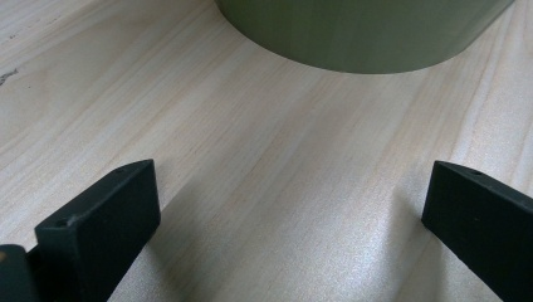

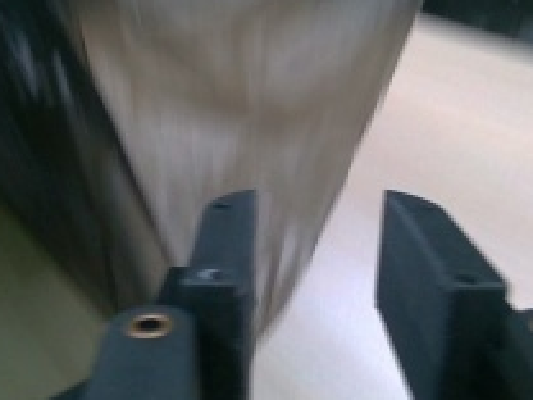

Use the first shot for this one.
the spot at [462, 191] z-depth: 7.1 cm
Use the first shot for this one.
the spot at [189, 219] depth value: 9.8 cm
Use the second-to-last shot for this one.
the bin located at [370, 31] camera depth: 10.6 cm
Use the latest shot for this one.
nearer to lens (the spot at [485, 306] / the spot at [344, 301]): The spot at [485, 306]
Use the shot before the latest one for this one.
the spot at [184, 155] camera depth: 11.0 cm
